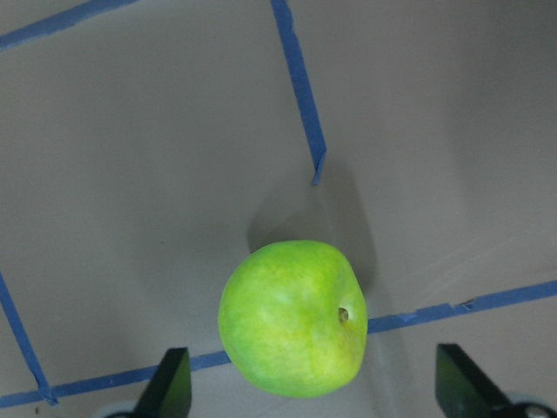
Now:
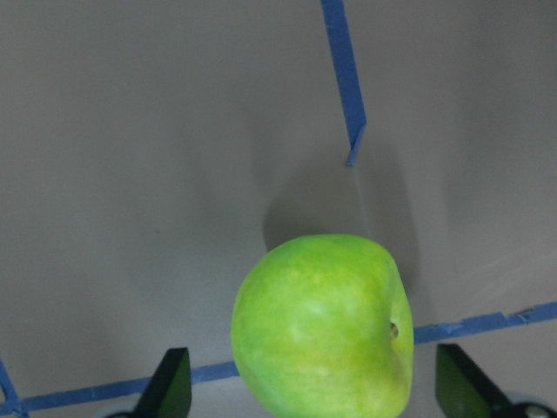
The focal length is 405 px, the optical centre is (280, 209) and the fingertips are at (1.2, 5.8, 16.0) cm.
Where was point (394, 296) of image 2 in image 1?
[345, 288]
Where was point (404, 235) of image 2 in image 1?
[361, 240]
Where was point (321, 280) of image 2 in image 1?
[282, 274]
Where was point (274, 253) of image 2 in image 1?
[251, 256]
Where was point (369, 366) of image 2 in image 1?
[318, 338]
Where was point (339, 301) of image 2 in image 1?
[295, 289]
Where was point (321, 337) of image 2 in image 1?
[281, 316]
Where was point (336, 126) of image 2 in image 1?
[302, 154]
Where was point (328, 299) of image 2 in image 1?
[286, 288]
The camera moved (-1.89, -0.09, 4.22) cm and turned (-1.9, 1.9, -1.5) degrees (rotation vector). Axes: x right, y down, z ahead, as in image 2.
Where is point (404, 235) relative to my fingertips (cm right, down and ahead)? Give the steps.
Match in image 1: (361, 240)
Lens distortion: small
With the camera's turn undone = (361, 240) rotated by (1.9, -1.9, 1.5) degrees = (346, 228)
Parallax in x = 346 − 404 = -58 px
Pixels from centre = 346 − 280 = 66 px
Depth = (focal length × move right − pixels from centre × move ahead) ÷ parallax = (405 × (-1.89) − 66 × 4.22) ÷ (-58) = (-765.45 − 278.52) ÷ (-58) = -1043.97 ÷ (-58) = 18.0 cm
Right of the camera = (x − centre x) × depth ÷ focal length = (404 − 280) × 18.0 ÷ 405 = 5.5 cm
Down from the camera = (y − centre y) × depth ÷ focal length = (235 − 209) × 18.0 ÷ 405 = 1.2 cm
From the fingertips = (right, down, depth) − fingertips = (5.5, 1.2, 18.0) − (1.2, 5.8, 16.0) = (4.3, -4.6, 2.0) cm
Between the fingers? no
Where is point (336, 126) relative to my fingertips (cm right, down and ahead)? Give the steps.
Match in image 1: (302, 154)
Lens distortion: small
With the camera's turn undone = (302, 154) rotated by (1.9, -1.9, 1.5) degrees = (290, 141)
Parallax in x = 290 − 336 = -46 px
Pixels from centre = 290 − 280 = 10 px
Depth = (focal length × move right − pixels from centre × move ahead) ÷ parallax = (405 × (-1.89) − 10 × 4.22) ÷ (-46) = (-765.45 − 42.2) ÷ (-46) = -807.65 ÷ (-46) = 17.6 cm
Right of the camera = (x − centre x) × depth ÷ focal length = (336 − 280) × 17.6 ÷ 405 = 2.4 cm
Down from the camera = (y − centre y) × depth ÷ focal length = (126 − 209) × 17.6 ÷ 405 = -3.6 cm
From the fingertips = (right, down, depth) − fingertips = (2.4, -3.6, 17.6) − (1.2, 5.8, 16.0) = (1.2, -9.4, 1.6) cm
Between the fingers? no
